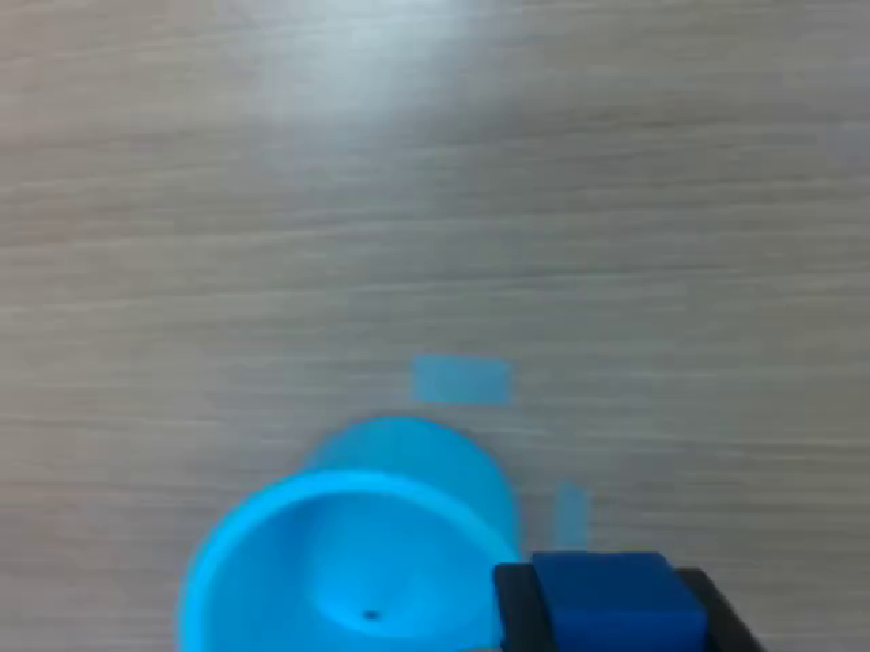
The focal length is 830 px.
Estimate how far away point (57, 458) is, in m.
0.309
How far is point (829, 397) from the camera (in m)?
0.273
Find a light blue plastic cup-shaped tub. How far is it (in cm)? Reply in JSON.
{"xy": [370, 550], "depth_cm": 29.7}
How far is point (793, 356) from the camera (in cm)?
27.1
